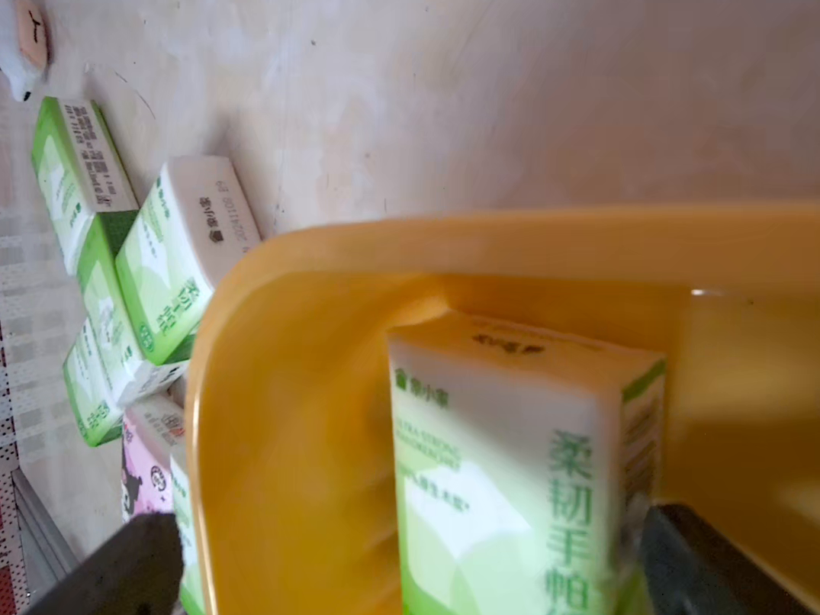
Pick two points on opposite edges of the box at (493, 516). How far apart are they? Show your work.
Real span ≈ 4.7 cm
Edge pixels: (398, 512), (635, 524)
Apparent span = √((635 − 398)² + (524 − 512)²) = 237 px
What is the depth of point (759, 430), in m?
0.09
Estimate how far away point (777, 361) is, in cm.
9.0
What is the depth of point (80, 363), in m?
0.28
